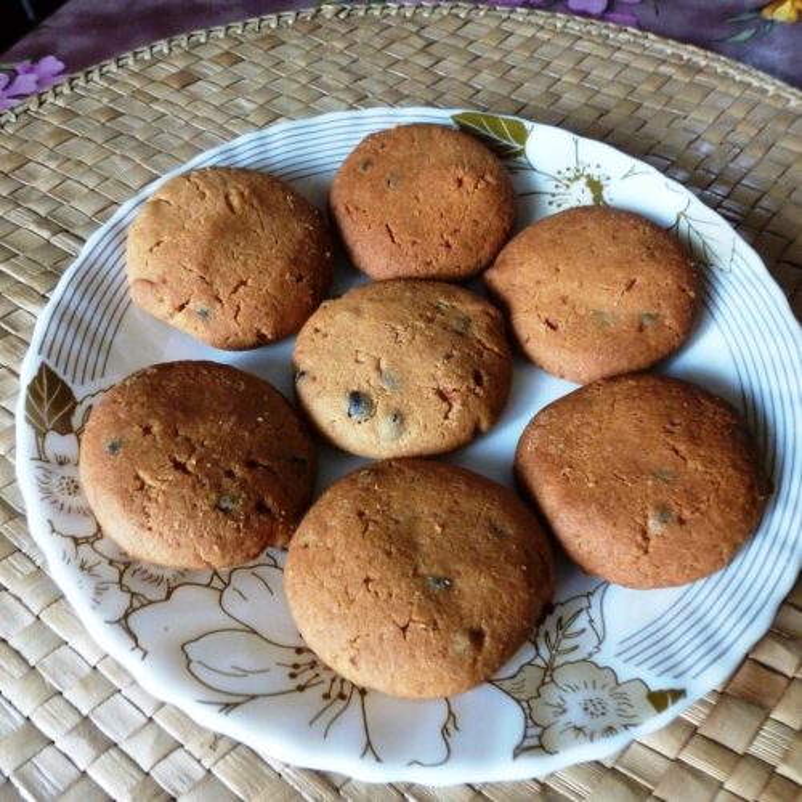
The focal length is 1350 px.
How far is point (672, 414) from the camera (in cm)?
38.2
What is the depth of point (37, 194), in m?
0.502
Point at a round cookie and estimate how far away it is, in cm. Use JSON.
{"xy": [419, 576], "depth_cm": 34.8}
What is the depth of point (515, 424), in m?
0.410
